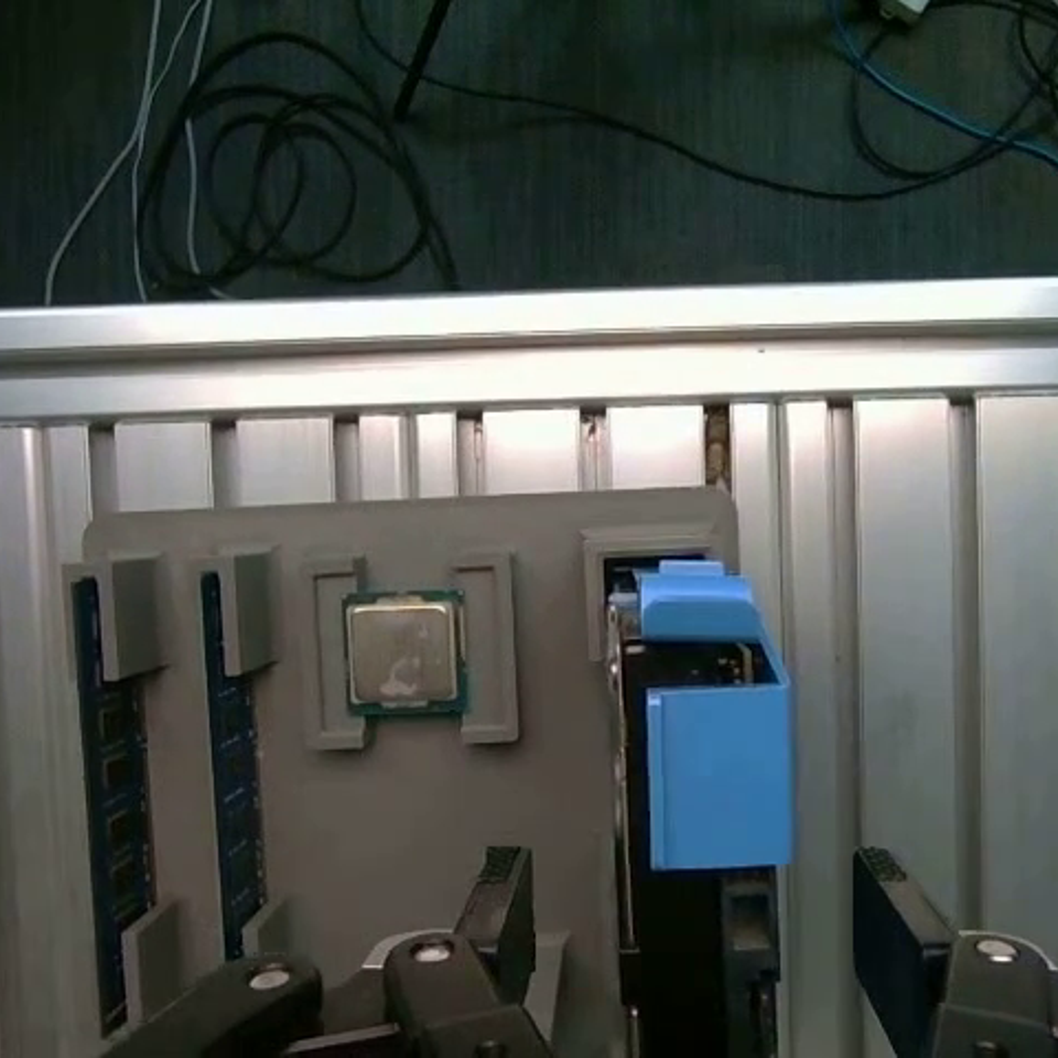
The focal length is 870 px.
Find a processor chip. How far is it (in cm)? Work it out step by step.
Position in the image: (404, 638)
Opposite edges: (402, 594), (407, 711)
Span in pixels = √((407 − 402)² + (711 − 594)²) = 117 px
True span ≈ 3.6 cm
Distance from the camera = focal length × true span / span in pixels = 870 × 3.6 / 117 = 26.8 cm
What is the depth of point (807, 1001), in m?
0.288
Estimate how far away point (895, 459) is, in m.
0.284
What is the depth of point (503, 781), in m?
0.276
